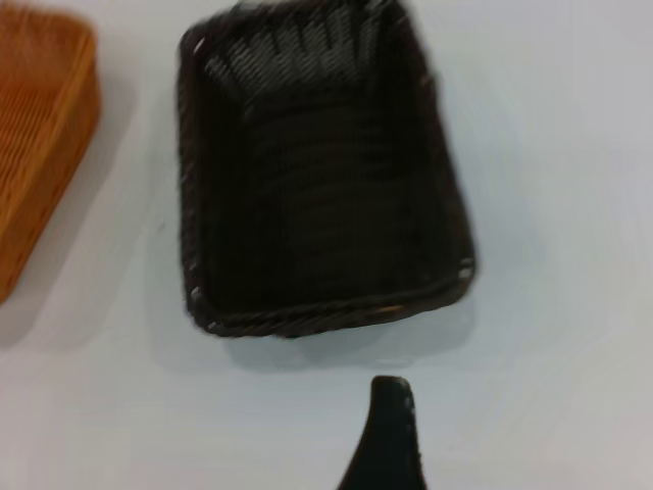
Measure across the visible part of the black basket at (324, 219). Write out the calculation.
True span ≈ 20.8 cm
Edge pixels: (180, 182), (447, 151)
Span in the image = √((447 - 180)² + (182 - 151)²) = 269 px
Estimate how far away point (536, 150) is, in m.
0.58
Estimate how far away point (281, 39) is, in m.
0.59
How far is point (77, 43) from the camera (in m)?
0.61
